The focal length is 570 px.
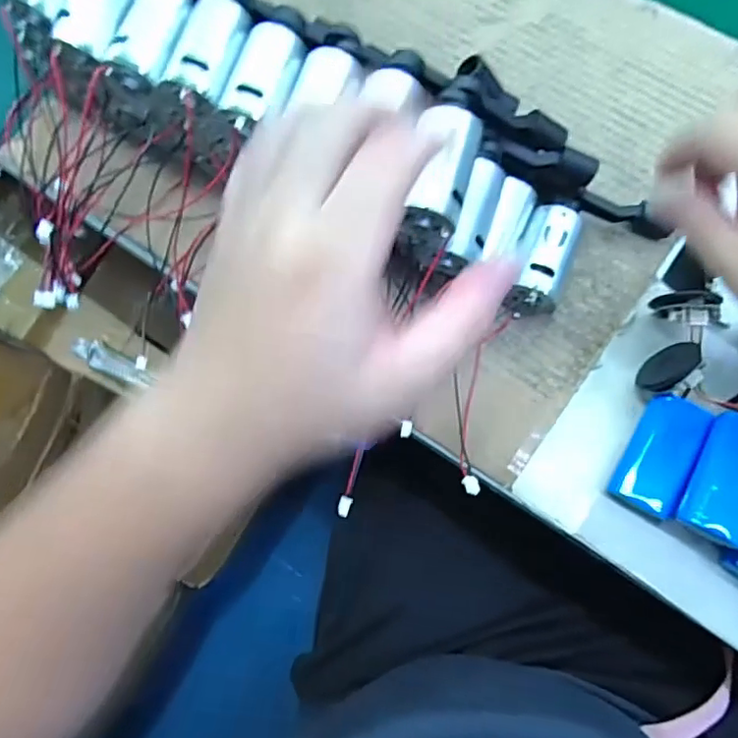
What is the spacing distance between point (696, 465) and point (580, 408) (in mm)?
68

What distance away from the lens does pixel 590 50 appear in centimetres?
41.8

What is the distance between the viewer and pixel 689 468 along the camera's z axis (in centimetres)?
32.2

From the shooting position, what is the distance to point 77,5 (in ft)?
1.044

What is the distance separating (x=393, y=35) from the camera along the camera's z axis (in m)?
0.419

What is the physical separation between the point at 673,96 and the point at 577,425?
0.812ft

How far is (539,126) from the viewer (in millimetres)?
333

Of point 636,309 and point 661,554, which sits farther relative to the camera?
point 636,309

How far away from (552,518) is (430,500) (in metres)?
0.134

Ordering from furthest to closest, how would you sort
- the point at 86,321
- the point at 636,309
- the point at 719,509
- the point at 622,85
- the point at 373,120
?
the point at 86,321, the point at 622,85, the point at 636,309, the point at 719,509, the point at 373,120

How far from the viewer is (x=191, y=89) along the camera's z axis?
0.308 metres

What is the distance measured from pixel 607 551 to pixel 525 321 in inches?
5.72

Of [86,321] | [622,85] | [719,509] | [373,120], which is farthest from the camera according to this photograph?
[86,321]

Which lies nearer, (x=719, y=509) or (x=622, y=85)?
(x=719, y=509)

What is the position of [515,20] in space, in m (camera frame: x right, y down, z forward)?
(0.106, -0.252, 0.422)

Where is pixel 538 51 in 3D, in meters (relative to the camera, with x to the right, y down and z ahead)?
(0.121, -0.227, 0.418)

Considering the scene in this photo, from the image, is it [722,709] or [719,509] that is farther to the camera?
[722,709]

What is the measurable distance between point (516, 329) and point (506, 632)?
0.817ft

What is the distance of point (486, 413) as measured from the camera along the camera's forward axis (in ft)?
1.161

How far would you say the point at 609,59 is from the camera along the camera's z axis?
0.417 m

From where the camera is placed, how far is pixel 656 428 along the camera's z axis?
337mm

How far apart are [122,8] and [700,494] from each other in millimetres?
422

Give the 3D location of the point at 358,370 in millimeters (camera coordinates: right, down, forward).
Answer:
(-4, 1, 191)
